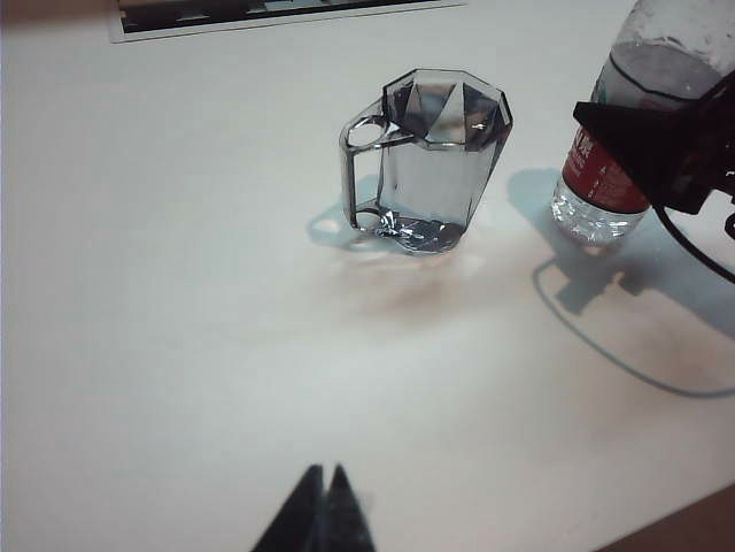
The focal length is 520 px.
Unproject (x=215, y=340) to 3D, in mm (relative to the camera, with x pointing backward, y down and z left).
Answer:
(-321, 39, 100)

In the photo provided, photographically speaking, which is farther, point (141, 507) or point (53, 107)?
point (53, 107)

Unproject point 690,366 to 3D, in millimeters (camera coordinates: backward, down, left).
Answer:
(-339, 57, -202)

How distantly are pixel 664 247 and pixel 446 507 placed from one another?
0.27 m

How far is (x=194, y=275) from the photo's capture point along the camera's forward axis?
1.151ft

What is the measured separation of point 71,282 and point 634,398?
1.190ft

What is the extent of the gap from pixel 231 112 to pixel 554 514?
0.40 metres

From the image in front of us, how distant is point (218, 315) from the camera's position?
0.33 meters

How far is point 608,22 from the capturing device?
0.63 meters

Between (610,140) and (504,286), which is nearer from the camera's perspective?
(610,140)

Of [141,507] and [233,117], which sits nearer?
[141,507]

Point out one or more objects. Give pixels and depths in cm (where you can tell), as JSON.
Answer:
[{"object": "dark strip", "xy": [277, 15]}, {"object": "bottle", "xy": [597, 196], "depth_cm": 36.4}, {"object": "mug", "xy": [442, 161], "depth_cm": 30.8}]

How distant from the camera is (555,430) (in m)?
0.30

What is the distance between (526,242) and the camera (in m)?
0.40

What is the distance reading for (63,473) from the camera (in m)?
0.27

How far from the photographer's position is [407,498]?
0.27 meters

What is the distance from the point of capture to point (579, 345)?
0.34 meters

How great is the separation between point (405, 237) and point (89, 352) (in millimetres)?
214
